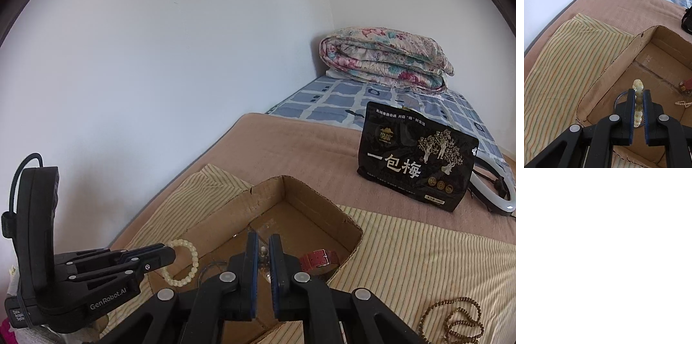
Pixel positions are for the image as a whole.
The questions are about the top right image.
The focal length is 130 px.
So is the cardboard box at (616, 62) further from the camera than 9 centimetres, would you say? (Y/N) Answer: Y
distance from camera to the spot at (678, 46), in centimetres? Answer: Looks like 25.6 centimetres.
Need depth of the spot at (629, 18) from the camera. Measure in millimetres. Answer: Close to 343 millimetres.
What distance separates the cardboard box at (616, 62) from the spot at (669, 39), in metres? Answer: It comes to 0.152 metres.
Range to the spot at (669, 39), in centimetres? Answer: Somewhere near 25.8 centimetres.
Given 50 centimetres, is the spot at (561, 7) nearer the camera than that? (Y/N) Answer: Y
